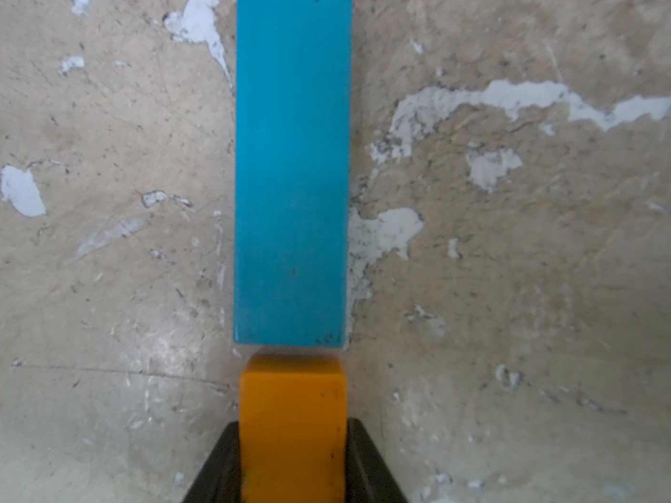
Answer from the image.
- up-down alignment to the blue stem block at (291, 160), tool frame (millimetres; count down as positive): -72
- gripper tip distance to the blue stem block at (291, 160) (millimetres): 75
